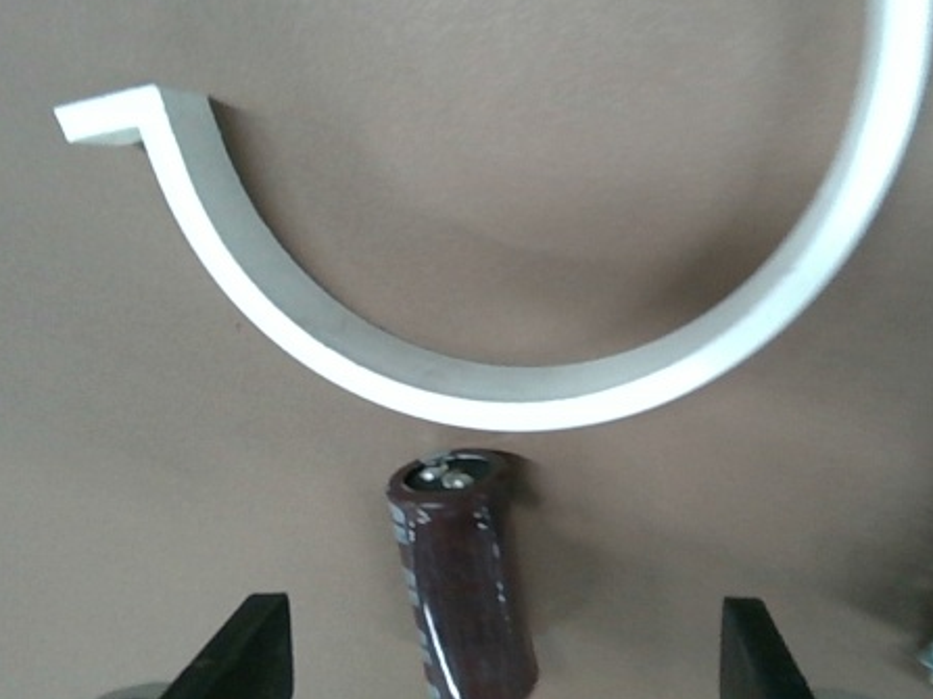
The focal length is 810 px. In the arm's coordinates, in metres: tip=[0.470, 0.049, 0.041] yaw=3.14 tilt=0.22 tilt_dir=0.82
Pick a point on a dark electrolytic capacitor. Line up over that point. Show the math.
Dark electrolytic capacitor: pixel (449, 499)
Where the gripper would land: (544, 533)
Gap right in the picture ≈ -0.019 m
Gap up in the picture ≈ 0.018 m
Picture right, in the arm's axes = (cos(yaw), sin(yaw)) = (cos(3.14), sin(3.14)) = (-1.000, 0.002)
Picture up, in the arm's axes = (-sin(yaw), cos(yaw)) = (-0.002, -1.000)
Move = gap right × picture right + gap up × picture up = -0.019 × (-1.000, 0.002) + 0.018 × (-0.002, -1.000) = (0.019, -0.018) m
Target = tip + move = (0.470, 0.049) + (0.019, -0.018) = (0.489, 0.031) m
Distance to move = √(0.019² + (-0.018)²) = 0.026 m
Lined up already (within 0.02 m)? 0.026 ≥ 0.02, so no
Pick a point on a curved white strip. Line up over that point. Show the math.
Curved white strip: pixel (378, 366)
Where the gripper would land: (544, 533)
Gap right in the picture ≈ -0.034 m
Gap up in the picture ≈ 0.051 m
Picture right, in the arm's axes = (cos(yaw), sin(yaw)) = (cos(3.14), sin(3.14)) = (-1.000, 0.002)
Picture up, in the arm's axes = (-sin(yaw), cos(yaw)) = (-0.002, -1.000)
Move = gap right × picture right + gap up × picture up = -0.034 × (-1.000, 0.002) + 0.051 × (-0.002, -1.000) = (0.034, -0.051) m
Target = tip + move = (0.470, 0.049) + (0.034, -0.051) = (0.504, -0.002) m
Distance to move = √(0.034² + (-0.051)²) = 0.061 m
Lined up already (within 0.02 m)? 0.061 ≥ 0.02, so no
